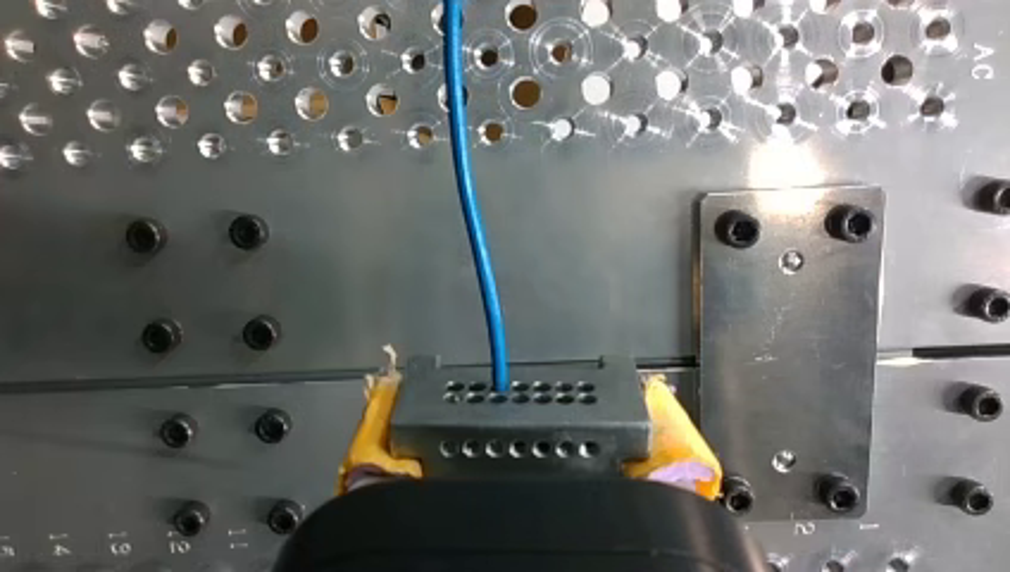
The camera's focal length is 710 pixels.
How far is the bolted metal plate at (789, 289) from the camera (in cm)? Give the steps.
True size ≈ 9.8 cm
Edges: (790, 191), (790, 515)
Apparent size = 515 - 191 = 324 px
Distance from the camera = focal length · true size / apparent size = 710 · 9.8 / 324 = 21.5 cm
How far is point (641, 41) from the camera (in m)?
0.196
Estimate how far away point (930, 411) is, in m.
0.216
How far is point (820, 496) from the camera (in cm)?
21.7
